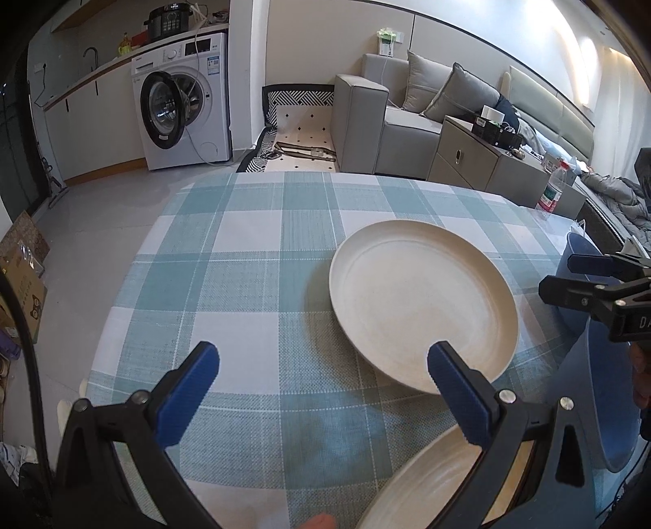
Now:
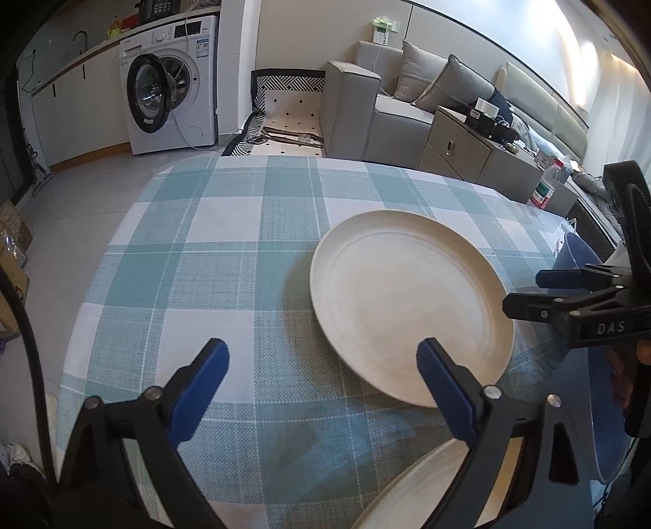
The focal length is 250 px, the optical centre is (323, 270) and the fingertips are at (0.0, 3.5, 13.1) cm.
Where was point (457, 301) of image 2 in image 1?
[465, 302]
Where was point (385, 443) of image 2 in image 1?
[399, 431]
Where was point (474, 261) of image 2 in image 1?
[480, 265]
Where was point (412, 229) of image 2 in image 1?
[422, 236]
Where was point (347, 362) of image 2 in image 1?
[363, 354]
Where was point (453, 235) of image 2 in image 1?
[460, 242]
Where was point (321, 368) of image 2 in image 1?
[339, 363]
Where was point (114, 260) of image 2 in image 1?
[143, 268]
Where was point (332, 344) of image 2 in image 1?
[350, 340]
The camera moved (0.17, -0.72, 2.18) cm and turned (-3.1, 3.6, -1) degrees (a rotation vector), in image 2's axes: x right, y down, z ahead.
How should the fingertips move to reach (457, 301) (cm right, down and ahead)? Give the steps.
In image 1: (465, 302)
Lens distortion: too large to triangulate
Depth by eye ~ 22.0 cm
Right of the camera ~ 13.2 cm
Down from the camera ~ 3.1 cm
From the fingertips = (right, down, depth) - fingertips = (13.2, 3.1, 22.0) - (0.0, 3.5, 13.1) = (13.2, -0.4, 8.9) cm
If I closed now, would that point be between the fingertips? no
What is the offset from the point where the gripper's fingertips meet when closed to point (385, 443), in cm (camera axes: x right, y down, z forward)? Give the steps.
In image 1: (399, 431)
Lens distortion: too large to triangulate
Depth by eye ~ 13.6 cm
Right of the camera ~ 4.2 cm
Down from the camera ~ 11.8 cm
From the fingertips = (right, down, depth) - fingertips = (4.2, 11.8, 13.6) - (0.0, 3.5, 13.1) = (4.2, 8.3, 0.5) cm
If I closed now, would that point be between the fingertips? no
